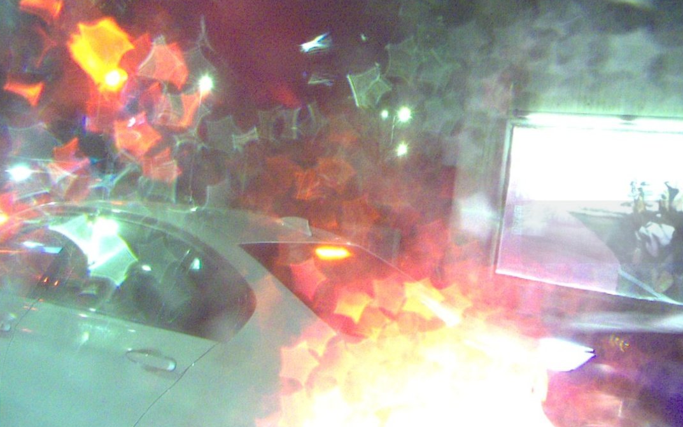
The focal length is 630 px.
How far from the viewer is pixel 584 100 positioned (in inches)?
414

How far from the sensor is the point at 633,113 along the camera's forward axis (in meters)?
10.2

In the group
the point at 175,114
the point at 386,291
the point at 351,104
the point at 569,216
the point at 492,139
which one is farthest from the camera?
the point at 175,114

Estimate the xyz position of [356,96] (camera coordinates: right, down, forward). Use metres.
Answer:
(0.85, -6.65, 37.13)

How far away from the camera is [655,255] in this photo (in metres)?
9.85

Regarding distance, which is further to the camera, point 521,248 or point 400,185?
point 400,185

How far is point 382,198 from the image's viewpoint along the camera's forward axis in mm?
16283

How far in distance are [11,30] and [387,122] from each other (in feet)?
125

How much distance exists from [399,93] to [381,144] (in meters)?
3.30

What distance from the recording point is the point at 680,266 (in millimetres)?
9715

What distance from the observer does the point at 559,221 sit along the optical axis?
10.5 meters

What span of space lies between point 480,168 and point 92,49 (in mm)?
59851

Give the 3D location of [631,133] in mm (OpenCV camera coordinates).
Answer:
(4569, -1225, 10097)

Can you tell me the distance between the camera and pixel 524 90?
1098 cm

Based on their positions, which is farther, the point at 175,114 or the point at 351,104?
the point at 175,114

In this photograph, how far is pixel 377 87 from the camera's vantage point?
38.5 meters

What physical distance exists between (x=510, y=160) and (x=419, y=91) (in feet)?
88.7

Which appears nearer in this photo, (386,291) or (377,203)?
(386,291)

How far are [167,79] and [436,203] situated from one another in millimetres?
64934

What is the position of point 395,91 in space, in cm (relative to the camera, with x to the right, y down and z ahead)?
(308, -676, 3613)

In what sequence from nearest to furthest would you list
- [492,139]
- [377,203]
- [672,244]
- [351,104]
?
1. [672,244]
2. [492,139]
3. [377,203]
4. [351,104]

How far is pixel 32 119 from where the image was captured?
134 feet

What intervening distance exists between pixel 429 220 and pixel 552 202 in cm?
427
